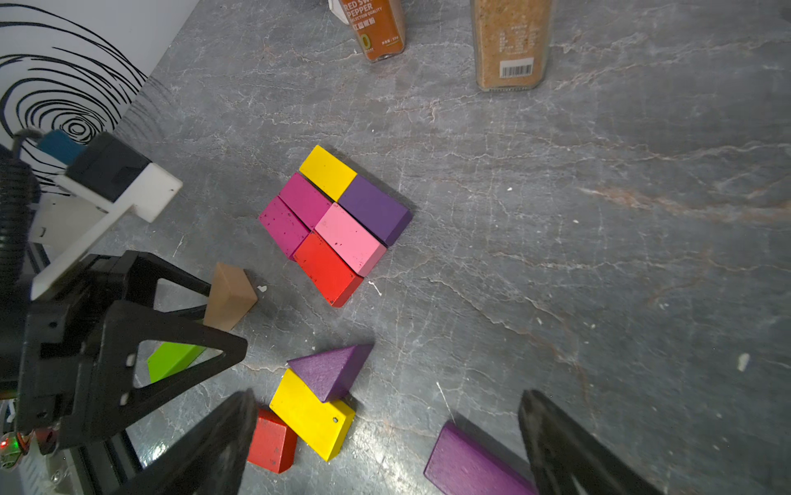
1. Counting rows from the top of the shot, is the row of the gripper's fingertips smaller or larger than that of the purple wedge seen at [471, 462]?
Smaller.
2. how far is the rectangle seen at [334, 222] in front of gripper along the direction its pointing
155 millimeters.
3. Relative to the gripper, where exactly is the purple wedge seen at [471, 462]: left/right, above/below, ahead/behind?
Right 46 millimeters, down 82 millimeters and forward 26 millimeters.
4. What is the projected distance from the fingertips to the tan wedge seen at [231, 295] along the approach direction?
131 millimeters.
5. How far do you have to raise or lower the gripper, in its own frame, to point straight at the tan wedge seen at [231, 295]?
Down 53 millimeters.
